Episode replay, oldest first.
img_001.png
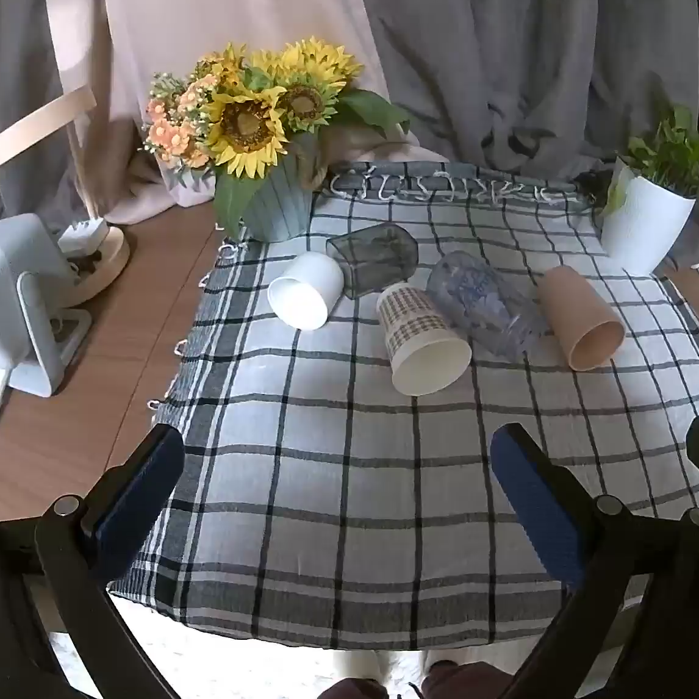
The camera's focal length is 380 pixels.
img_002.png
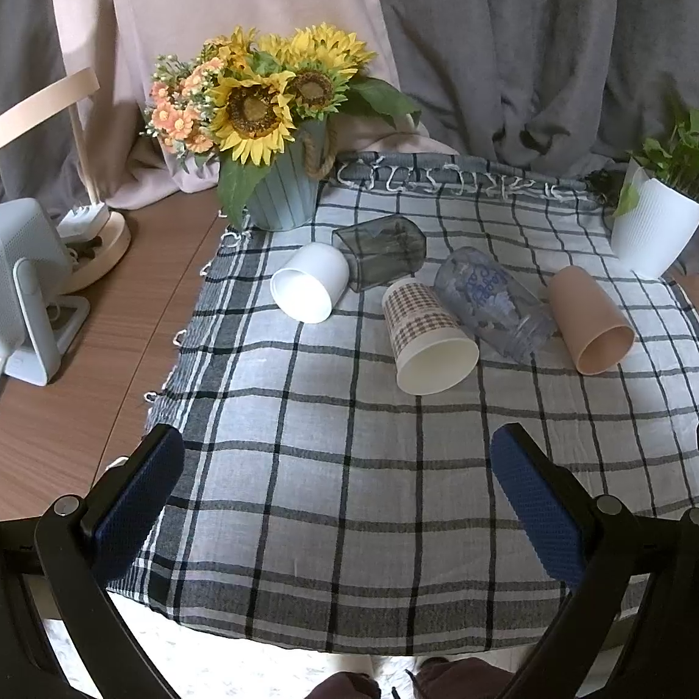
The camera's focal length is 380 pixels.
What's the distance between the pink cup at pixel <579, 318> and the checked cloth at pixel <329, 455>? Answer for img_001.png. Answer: Roughly 27.2 centimetres
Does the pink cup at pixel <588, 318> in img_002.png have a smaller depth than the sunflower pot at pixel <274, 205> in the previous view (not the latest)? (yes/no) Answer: Yes
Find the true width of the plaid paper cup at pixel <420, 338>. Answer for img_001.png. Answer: Roughly 6.1 centimetres
